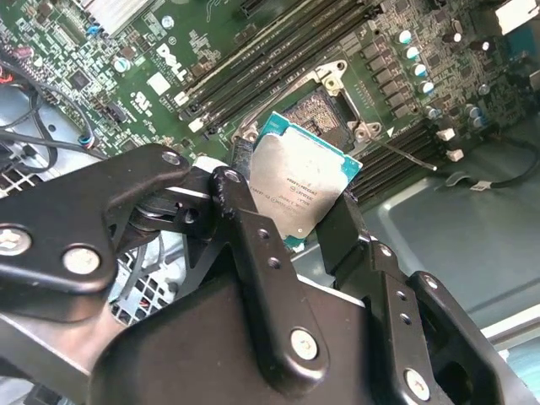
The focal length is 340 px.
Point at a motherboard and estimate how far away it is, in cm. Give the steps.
Pixel: (184, 75)
Endpoints: (41, 80), (511, 80)
Span in pixels = 511 − 41 = 470 px
Physical span ≈ 35.4 cm
Distance = focal length × physical span / span in pixels = 340 × 35.4 / 470 = 25.6 cm
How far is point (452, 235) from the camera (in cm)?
23.1
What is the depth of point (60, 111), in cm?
26.7
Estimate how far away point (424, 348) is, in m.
0.08
